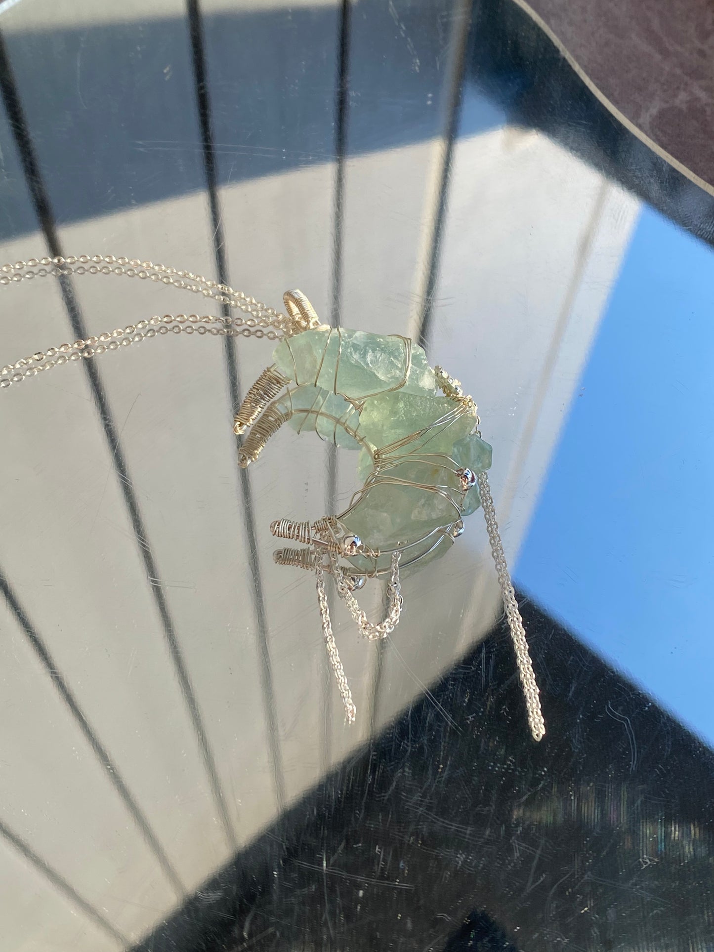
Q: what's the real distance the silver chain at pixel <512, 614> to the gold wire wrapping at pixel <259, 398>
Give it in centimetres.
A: 5.6 centimetres
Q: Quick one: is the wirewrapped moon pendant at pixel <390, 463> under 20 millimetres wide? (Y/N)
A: N
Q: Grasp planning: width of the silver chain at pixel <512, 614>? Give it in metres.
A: 0.002 metres
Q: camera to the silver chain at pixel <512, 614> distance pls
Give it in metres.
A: 0.203 metres
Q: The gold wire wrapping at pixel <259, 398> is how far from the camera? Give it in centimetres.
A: 21.0 centimetres
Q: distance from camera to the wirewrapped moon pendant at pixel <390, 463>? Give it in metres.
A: 0.202 metres
